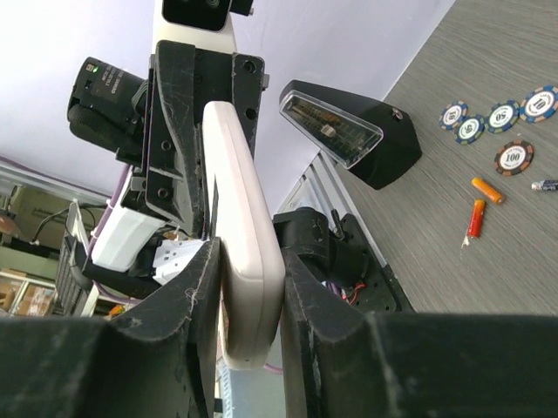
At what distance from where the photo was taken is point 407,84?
2.027 ft

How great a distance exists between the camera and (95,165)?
0.73 metres

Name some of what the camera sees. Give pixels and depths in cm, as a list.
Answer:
- slim white plastic remote control (241, 226): 12.2 cm
- grey wood-grain tabletop (552, 288): 34.0 cm

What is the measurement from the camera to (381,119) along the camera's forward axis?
1.760 ft

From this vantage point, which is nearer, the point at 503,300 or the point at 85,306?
the point at 503,300

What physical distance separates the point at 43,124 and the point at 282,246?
506 millimetres

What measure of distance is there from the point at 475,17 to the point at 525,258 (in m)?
0.36

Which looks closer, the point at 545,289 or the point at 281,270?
the point at 281,270

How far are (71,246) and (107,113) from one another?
0.57 m

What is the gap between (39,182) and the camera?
0.71m

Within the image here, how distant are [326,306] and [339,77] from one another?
0.68m

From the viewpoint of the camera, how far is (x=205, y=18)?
0.789 feet

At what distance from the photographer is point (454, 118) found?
1.647 ft

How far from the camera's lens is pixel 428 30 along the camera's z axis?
0.62 m

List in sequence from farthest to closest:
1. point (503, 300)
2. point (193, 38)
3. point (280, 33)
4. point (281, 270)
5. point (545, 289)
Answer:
point (280, 33) → point (503, 300) → point (545, 289) → point (193, 38) → point (281, 270)

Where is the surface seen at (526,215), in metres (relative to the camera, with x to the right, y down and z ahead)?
(0.244, 0.006, 0.382)

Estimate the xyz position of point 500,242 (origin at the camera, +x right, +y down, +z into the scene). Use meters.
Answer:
(0.226, 0.034, 0.396)

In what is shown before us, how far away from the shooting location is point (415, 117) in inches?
22.59
